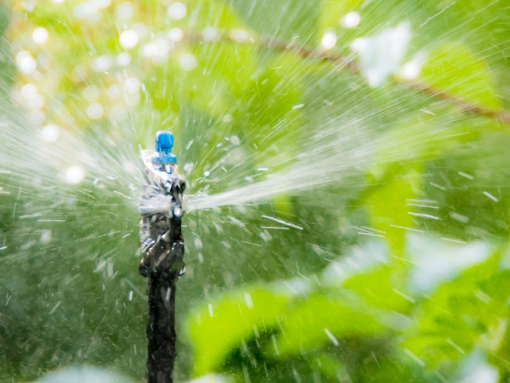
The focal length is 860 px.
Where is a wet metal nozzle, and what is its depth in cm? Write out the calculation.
Location: (162, 210)
Endpoints: (162, 130), (162, 274)
Size in pixels = 274 - 130 = 144 px
True size ≈ 4.7 cm
Depth = focal length · true size / size in pixels = 860 · 4.7 / 144 = 28.1 cm
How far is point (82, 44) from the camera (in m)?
0.529
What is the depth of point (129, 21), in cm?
53.4
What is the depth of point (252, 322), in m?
0.350
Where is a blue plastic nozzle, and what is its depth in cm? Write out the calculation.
Location: (164, 148)
Endpoints: (163, 163), (165, 130)
Size in pixels = √((165 - 163)² + (163 - 130)²) = 33 px
True size ≈ 1.2 cm
Depth = focal length · true size / size in pixels = 860 · 1.2 / 33 = 31.3 cm
